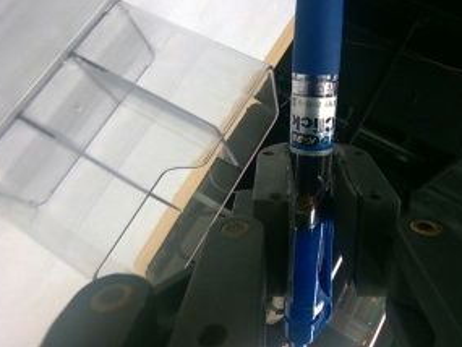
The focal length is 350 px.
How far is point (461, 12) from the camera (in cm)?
127.1
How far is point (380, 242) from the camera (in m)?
0.08
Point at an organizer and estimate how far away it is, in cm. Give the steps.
Location: (104, 151)
Edges: (44, 246), (214, 43)
Span in pixels = √((214 - 44)² + (246 - 43)²) = 265 px
Physical span ≈ 12.3 cm
Distance = focal length × physical span / span in pixels = 350 × 12.3 / 265 = 16.2 cm
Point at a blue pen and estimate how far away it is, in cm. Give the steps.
Location: (316, 46)
Edges: (290, 152), (329, 153)
Span in pixels = √((329 - 290)² + (153 - 152)²) = 39 px
Physical span ≈ 1.0 cm
Distance = focal length × physical span / span in pixels = 350 × 1.0 / 39 = 9.0 cm
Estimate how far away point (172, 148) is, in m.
0.16
